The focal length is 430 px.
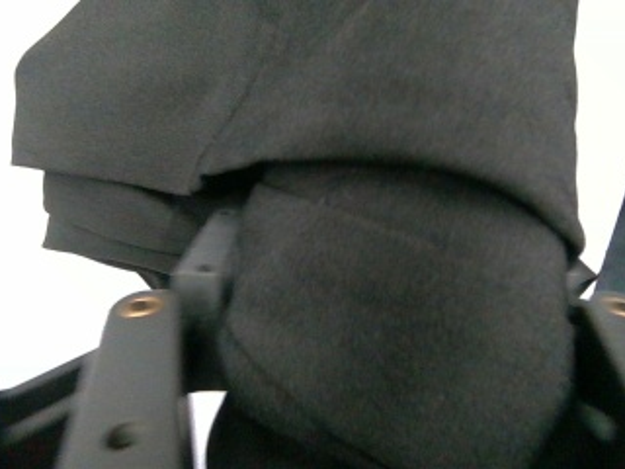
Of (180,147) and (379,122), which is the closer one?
(379,122)

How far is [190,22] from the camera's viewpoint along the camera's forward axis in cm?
10.9

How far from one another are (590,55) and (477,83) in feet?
0.373

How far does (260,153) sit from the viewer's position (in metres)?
0.087

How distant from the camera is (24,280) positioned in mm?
126

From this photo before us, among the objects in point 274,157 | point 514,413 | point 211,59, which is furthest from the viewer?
point 211,59

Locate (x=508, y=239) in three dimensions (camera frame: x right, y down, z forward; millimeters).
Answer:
(32, 1, 68)

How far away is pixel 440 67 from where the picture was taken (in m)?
0.076

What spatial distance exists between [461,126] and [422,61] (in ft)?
0.049

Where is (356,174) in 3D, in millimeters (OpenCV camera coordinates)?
(8, -11, 76)

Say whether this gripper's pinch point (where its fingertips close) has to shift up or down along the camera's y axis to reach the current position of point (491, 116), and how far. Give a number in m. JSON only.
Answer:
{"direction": "up", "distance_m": 0.023}

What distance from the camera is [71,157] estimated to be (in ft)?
0.366

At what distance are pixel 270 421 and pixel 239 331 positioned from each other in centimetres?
1.6

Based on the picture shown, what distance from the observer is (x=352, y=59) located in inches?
3.20

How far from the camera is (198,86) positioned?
4.20 inches

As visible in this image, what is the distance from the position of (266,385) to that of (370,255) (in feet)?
0.090

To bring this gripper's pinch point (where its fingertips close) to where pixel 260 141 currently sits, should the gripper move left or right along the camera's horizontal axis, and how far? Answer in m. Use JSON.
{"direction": "left", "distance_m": 0.025}

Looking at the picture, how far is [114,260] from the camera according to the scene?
4.35 inches

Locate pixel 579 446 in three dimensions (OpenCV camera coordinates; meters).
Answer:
(0.039, 0.031, 0.059)

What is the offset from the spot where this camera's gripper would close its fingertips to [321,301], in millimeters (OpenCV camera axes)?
(-13, 9, -40)

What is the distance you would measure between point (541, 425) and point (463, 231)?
0.031m

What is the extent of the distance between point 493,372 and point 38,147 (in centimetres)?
12.0

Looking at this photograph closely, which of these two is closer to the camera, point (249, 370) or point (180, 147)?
point (249, 370)

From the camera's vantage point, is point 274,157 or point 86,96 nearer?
point 274,157

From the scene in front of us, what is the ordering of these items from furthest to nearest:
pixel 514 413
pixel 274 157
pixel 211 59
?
pixel 211 59
pixel 274 157
pixel 514 413

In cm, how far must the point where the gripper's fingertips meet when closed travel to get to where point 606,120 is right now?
10.7

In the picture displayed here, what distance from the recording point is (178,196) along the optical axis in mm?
108
